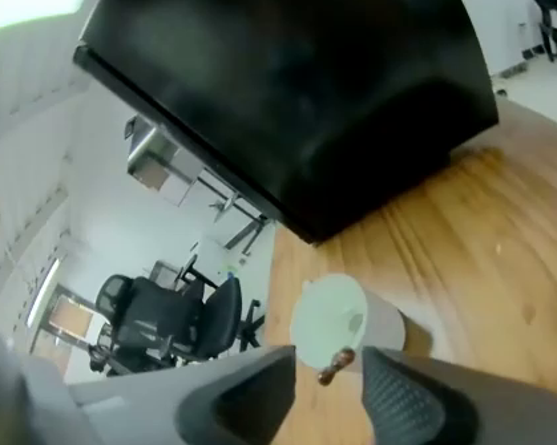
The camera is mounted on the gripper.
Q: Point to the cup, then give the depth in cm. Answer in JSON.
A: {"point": [336, 315], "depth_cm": 15.8}
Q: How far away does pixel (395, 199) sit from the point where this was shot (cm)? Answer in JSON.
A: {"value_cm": 27.7}
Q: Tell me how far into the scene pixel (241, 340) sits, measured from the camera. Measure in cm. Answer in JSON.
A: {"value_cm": 134.5}
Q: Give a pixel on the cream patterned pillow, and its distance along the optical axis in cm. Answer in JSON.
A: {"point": null, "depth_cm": null}
